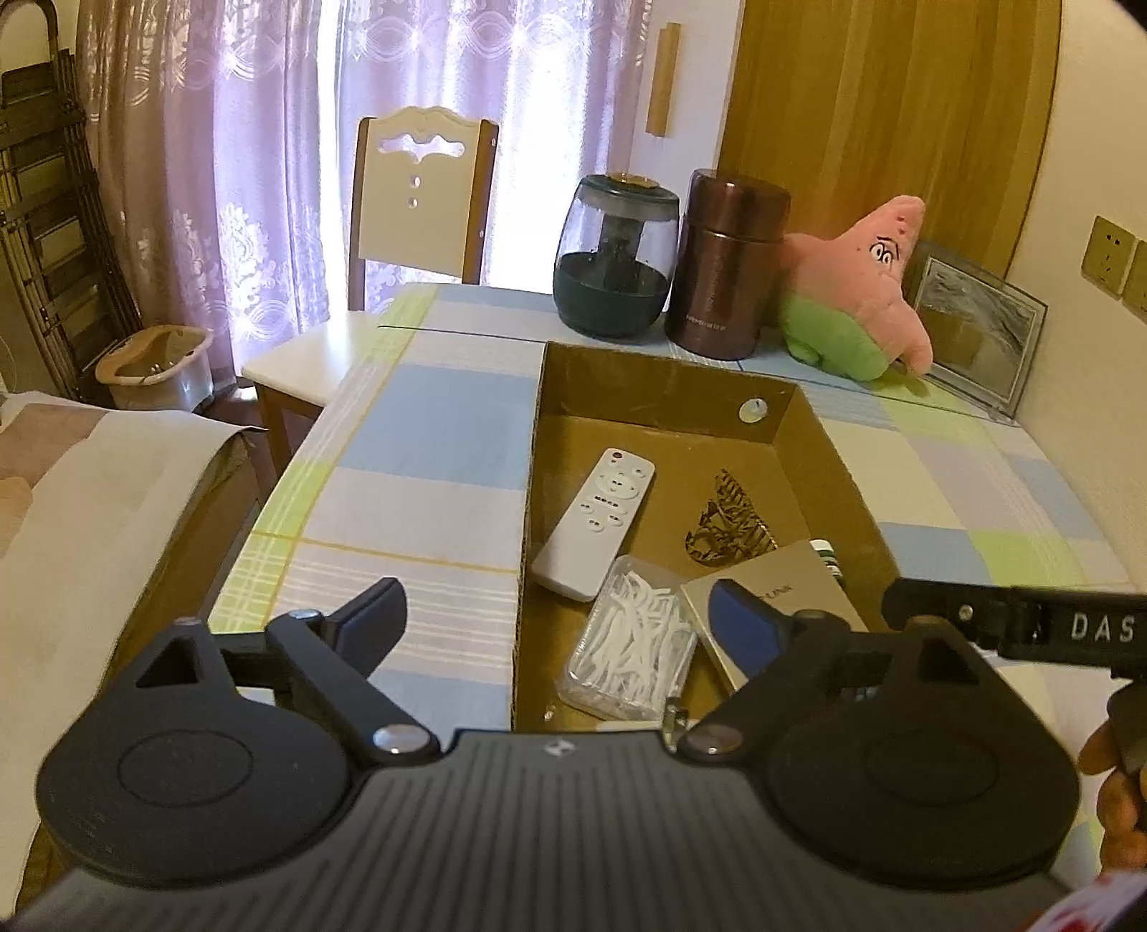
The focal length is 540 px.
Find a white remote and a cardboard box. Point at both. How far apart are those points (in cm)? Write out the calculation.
White remote: pixel (587, 538), depth ≈ 30.4 cm
Cardboard box: pixel (671, 412), depth ≈ 42.7 cm
Offset in the image plane ≈ 11.1 cm
Depth offset = 42.7 - 30.4 = 12.3 cm
Total distance = √(offset in the image plane² + depth offset²) = √(11.1² + 12.3²) = 16.6 cm
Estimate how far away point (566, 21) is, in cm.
101.8
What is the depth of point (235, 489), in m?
0.797
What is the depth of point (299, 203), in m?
1.267
